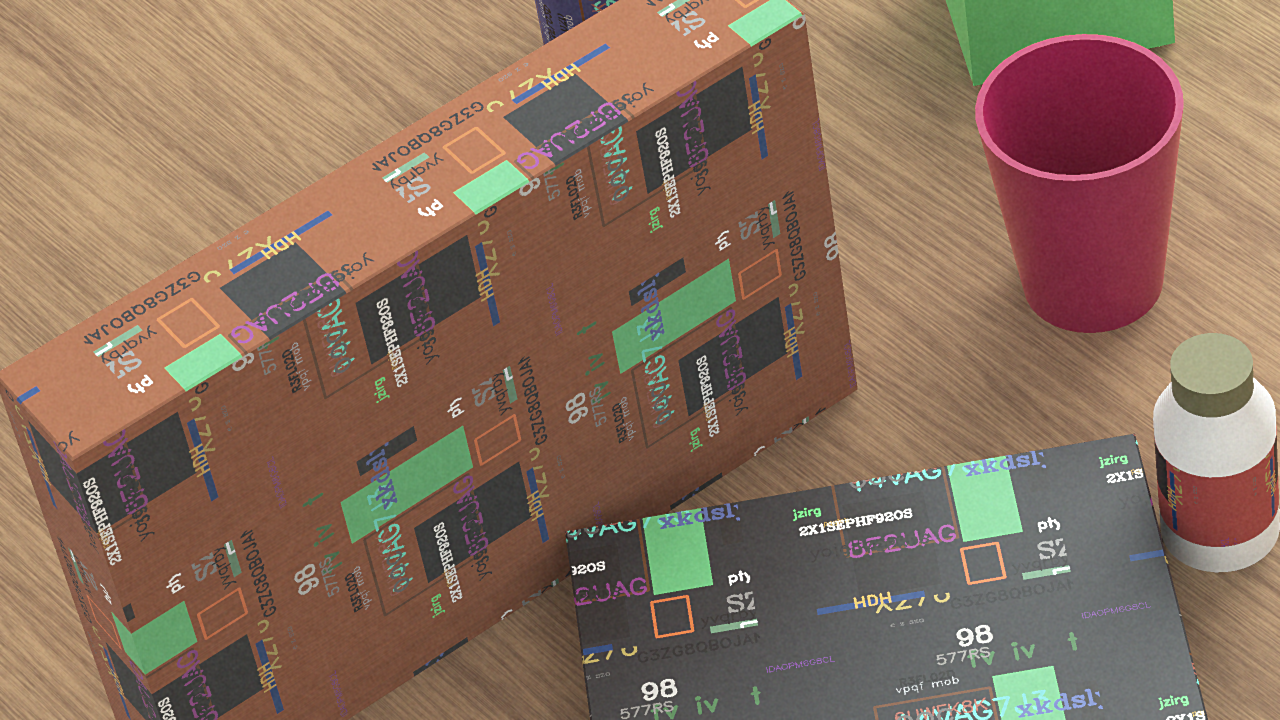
How far away from the viewer does the cup near 1085,221 sit?
=> Approximately 1.71 meters.
What is the distance between point 311,606 and the bottle near 1216,457, measured point to point?
=> Approximately 0.34 meters.
Give the depth of point 334,619 relative to the camera.
=> Approximately 1.64 meters.
Any idea how far point 438,371 is from the cup near 1085,221?
=> Approximately 0.27 meters.
What depth would a depth sensor at the camera report for point 438,371?
=> Approximately 1.60 meters.
Does the gap between the lens and the bottle near 1216,457 exceed 2 meters? (Y/N)
=> N.
What is the distance between the camera and point 289,217?
=> Approximately 1.57 meters.
